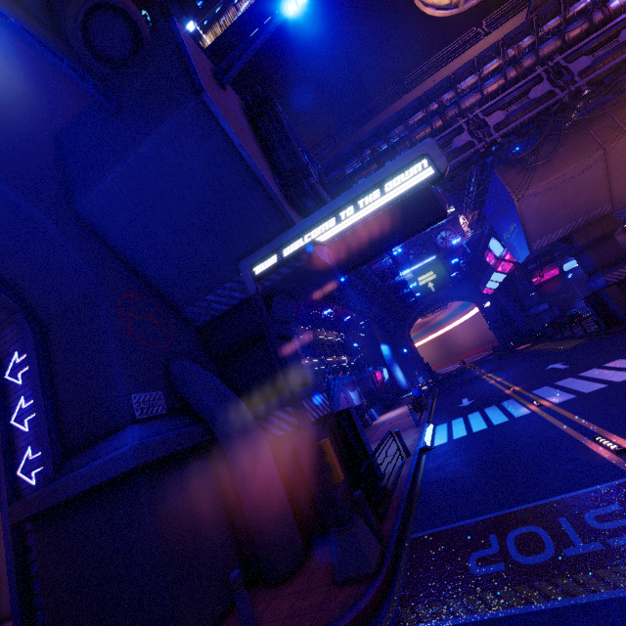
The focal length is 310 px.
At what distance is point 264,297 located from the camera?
10859mm

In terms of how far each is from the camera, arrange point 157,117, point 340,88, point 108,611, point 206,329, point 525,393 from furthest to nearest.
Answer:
point 340,88
point 525,393
point 206,329
point 157,117
point 108,611

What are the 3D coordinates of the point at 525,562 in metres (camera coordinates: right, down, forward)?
(3.27, 3.84, 4.80)

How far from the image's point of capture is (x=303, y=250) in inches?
302

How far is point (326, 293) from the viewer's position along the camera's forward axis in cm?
2284

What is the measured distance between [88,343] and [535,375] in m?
22.2

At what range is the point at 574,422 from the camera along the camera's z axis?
9.33m

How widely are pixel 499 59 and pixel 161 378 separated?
84.6ft

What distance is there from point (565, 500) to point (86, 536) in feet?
32.4

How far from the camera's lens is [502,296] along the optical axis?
48.8 m

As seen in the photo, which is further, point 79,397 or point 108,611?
point 79,397

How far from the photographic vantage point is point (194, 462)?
7781 millimetres

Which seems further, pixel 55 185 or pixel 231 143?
pixel 55 185

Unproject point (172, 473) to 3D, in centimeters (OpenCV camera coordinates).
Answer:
(-320, 367, 714)

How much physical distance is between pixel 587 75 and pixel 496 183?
7.10 metres

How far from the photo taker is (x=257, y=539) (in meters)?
7.31

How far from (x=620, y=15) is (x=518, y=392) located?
76.8 feet

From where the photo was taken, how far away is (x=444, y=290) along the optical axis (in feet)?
175

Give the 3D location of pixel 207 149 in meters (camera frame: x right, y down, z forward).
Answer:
(-2.66, -4.14, 7.91)

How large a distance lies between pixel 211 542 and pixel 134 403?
3.69 metres

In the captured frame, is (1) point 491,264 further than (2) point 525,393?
Yes

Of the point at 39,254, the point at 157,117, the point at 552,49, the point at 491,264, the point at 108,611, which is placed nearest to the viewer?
the point at 108,611

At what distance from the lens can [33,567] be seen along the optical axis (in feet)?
26.1
